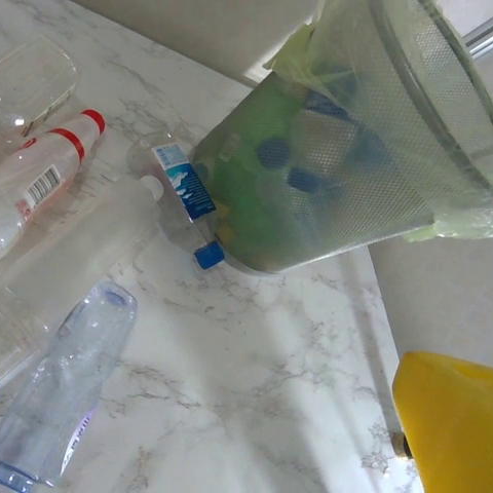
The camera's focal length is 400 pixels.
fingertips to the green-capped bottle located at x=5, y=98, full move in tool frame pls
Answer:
165 mm left; 13 mm up; 294 mm forward
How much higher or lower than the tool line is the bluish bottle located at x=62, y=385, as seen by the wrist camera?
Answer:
199 mm down
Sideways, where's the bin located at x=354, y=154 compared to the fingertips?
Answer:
137 mm right
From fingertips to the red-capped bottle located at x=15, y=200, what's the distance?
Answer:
262 mm
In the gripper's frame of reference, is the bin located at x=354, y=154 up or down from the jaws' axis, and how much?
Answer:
29 mm down
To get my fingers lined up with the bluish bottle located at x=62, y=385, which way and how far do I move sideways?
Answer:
111 mm left
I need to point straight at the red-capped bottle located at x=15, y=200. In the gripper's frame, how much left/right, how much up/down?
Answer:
139 mm left; 51 mm down
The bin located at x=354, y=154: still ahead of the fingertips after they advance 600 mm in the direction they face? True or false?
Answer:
False
